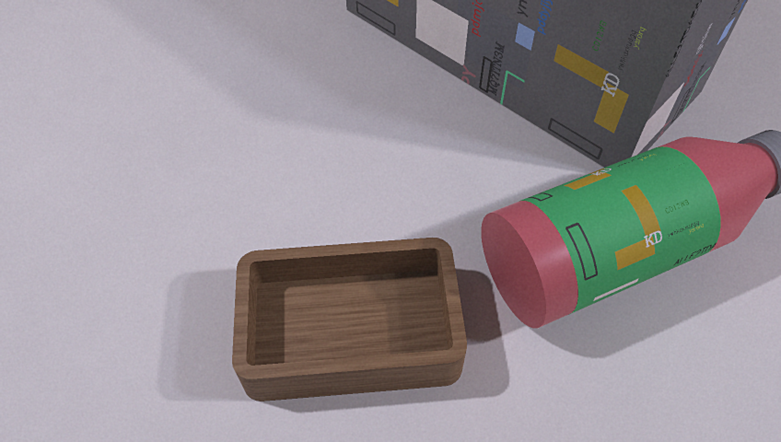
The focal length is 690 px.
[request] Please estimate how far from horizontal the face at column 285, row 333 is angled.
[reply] approx. 0°
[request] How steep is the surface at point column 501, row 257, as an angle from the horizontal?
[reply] approx. 90°
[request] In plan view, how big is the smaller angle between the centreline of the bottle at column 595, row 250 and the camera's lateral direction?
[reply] approx. 25°
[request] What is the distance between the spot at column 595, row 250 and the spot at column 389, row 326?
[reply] approx. 9cm
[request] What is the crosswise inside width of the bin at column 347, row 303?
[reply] approx. 5cm
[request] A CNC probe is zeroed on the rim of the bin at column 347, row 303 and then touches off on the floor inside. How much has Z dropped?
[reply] approx. 2cm
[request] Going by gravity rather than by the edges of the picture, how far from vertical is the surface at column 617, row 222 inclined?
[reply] approx. 70°
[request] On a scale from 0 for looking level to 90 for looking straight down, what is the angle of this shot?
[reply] approx. 56°
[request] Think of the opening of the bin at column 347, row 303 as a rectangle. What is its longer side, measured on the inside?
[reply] approx. 8cm
